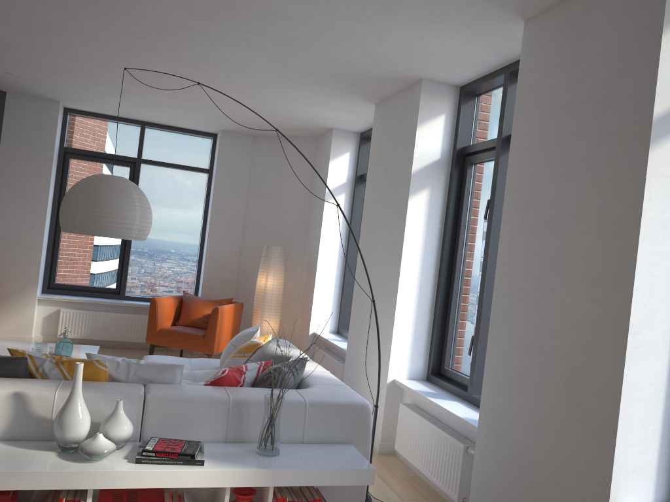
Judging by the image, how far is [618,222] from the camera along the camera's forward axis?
2526 mm

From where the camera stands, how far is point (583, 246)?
2.71m

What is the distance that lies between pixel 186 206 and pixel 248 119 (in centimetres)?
186

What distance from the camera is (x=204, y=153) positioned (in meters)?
8.12

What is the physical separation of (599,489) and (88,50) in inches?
191

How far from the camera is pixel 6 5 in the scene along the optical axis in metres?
4.08

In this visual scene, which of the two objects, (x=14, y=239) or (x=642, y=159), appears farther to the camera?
(x=14, y=239)

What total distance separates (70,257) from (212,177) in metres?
2.13

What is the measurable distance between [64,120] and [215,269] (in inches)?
106

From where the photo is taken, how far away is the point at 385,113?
529 centimetres

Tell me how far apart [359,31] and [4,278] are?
5501mm

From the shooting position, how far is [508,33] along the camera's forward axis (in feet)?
11.7

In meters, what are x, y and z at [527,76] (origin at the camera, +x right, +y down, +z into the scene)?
(1.09, -0.99, 3.29)

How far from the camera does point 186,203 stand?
8.06 meters

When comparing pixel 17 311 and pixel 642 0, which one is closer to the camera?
pixel 642 0

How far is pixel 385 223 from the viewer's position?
16.4 feet

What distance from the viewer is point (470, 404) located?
4.03 meters

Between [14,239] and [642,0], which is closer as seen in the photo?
[642,0]

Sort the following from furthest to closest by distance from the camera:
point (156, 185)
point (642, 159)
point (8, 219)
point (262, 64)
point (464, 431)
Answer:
point (156, 185) > point (8, 219) > point (262, 64) > point (464, 431) > point (642, 159)

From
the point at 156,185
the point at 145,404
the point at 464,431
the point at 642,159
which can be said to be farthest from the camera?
the point at 156,185

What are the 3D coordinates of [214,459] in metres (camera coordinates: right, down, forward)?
(-0.57, 0.98, 2.74)

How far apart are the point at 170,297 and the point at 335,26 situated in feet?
14.1

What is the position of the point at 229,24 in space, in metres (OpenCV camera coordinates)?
(-0.71, -1.54, 3.95)
